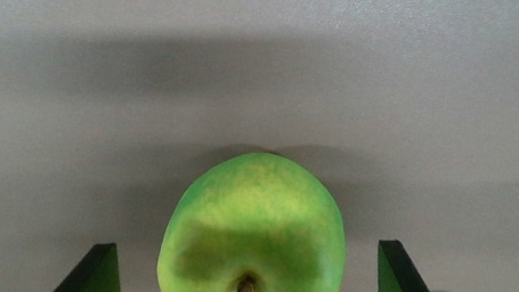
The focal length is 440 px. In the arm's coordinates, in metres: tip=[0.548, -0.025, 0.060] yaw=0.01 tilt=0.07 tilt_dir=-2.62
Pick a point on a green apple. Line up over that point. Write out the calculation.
Green apple: at (253, 256)
Going straight down, the gripper lands at: (248, 250)
Gap right in the image ≈ 0.002 m
Gap up in the image ≈ -0.002 m
Image right, in the arm's axes = (cos(yaw), sin(yaw)) = (cos(0.01), sin(0.01)) = (1.000, 0.010)
Image up, in the arm's axes = (-sin(yaw), cos(yaw)) = (-0.010, 1.000)
Move = gap right · image right + gap up · image up = 0.002 · (1.000, 0.010) + (-0.002) · (-0.010, 1.000) = (0.002, -0.002) m
Goal = tip + move = (0.548, -0.025) + (0.002, -0.002) = (0.550, -0.027) m
Length of the move = √(0.002² + (-0.002)²) = 0.003 m
Lined up before the move (within 0.02 m)? 0.003 < 0.02, so yes
